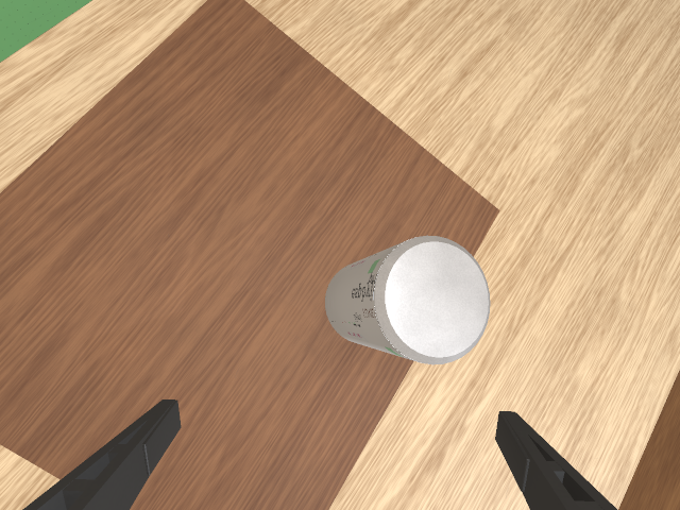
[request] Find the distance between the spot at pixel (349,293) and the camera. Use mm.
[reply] 222
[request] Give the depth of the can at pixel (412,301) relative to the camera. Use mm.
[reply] 178
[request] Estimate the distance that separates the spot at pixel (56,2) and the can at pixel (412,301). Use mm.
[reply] 604
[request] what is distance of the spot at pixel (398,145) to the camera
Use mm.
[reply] 329
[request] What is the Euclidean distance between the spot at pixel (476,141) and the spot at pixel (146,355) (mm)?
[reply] 339
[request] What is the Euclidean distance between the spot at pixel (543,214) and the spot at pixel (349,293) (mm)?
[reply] 249
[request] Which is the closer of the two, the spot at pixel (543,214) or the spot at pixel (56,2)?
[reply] spot at pixel (543,214)
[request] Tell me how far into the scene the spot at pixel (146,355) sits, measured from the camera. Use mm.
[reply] 253
